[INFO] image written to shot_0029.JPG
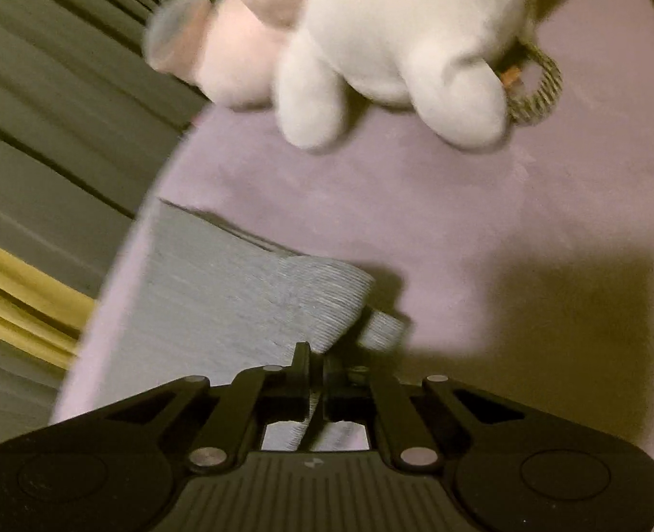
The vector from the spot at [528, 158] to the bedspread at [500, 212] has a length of 0.04 m.
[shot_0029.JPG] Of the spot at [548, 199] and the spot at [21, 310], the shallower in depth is the spot at [548, 199].
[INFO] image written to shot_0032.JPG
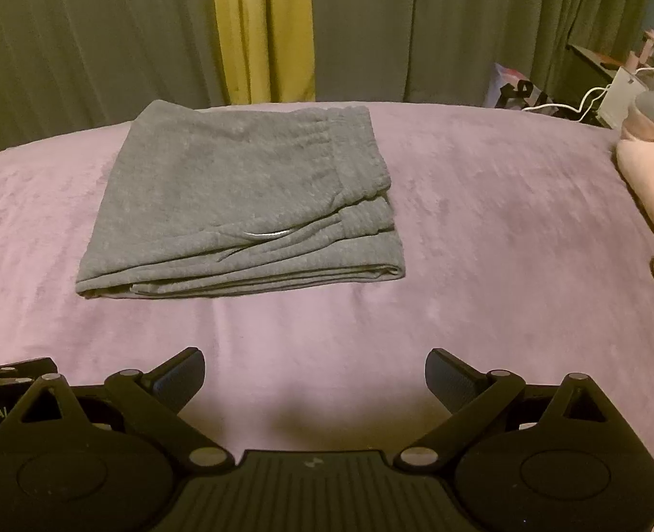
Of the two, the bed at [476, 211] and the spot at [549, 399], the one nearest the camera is the spot at [549, 399].
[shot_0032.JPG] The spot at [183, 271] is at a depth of 0.32 m.
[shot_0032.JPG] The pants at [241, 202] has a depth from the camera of 0.36 m.
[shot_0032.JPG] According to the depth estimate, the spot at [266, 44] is 1.04 m from the camera.
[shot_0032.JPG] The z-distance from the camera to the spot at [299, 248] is 0.34 m.
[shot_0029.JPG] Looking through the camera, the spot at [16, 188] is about 0.82 m away.
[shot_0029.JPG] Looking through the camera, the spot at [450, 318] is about 0.18 m away.
